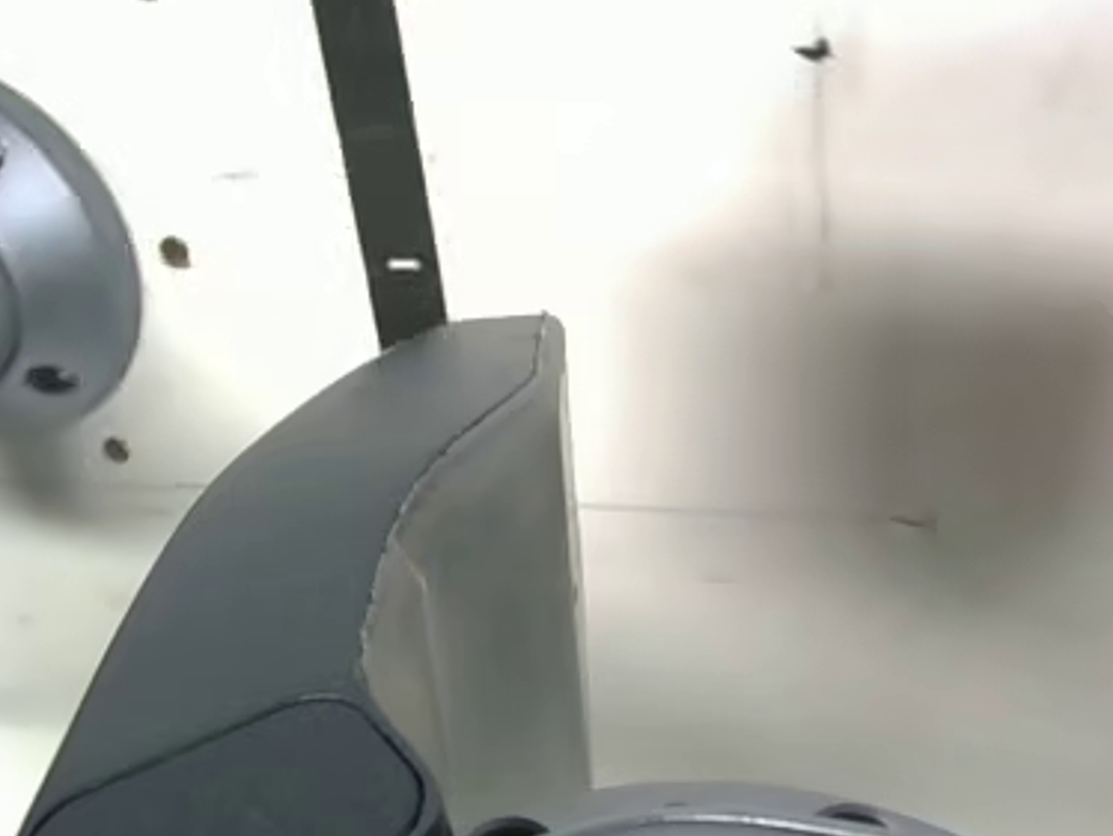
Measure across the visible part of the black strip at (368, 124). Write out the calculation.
Physical size ≈ 1.9 cm
Endpoints: (336, 130), (412, 116)
Size in pixels = √((412 − 336)² + (130 − 116)²) = 77 px
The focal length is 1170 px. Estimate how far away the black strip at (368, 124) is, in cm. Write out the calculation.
Distance = focal length × physical size / size in pixels = 1170 × 1.9 / 77 = 28.9 cm
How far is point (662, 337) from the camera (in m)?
0.281
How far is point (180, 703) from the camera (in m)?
0.075
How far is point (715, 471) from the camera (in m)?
0.295
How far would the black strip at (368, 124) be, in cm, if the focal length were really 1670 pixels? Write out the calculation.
Distance = focal length × physical size / size in pixels = 1670 × 1.9 / 77 = 41.2 cm
